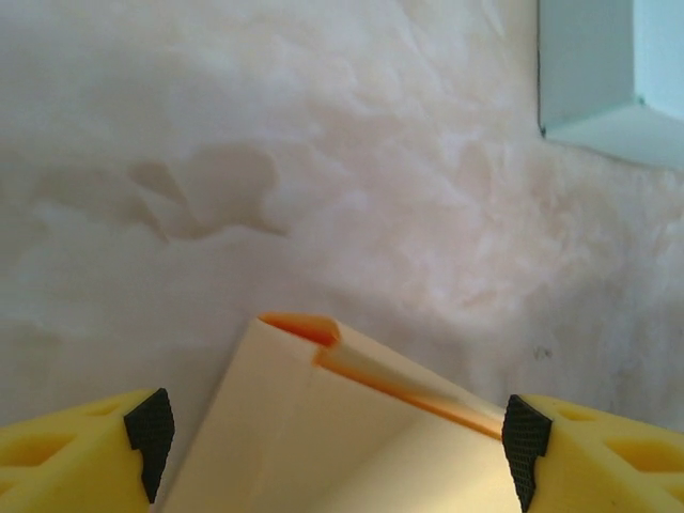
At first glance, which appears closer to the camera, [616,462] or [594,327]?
[616,462]

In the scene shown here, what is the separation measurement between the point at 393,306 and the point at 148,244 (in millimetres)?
83

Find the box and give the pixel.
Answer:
(322, 438)

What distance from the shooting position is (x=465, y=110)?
168 millimetres

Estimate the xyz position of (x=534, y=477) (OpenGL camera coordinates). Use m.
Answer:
(0.039, -0.042, -0.081)

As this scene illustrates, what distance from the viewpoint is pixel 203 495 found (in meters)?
0.105

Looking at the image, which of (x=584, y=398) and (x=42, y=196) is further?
(x=584, y=398)

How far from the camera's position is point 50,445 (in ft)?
0.234

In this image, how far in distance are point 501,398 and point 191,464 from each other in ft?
0.424

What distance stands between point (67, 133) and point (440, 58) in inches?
5.13

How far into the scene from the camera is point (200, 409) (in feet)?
0.375

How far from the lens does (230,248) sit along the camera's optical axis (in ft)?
0.390

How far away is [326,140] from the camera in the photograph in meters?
0.135

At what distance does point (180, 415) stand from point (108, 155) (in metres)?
0.069

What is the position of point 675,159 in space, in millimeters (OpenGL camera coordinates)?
(195, 57, -238)

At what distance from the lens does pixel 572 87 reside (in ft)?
0.585

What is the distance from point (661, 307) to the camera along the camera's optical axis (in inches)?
10.11
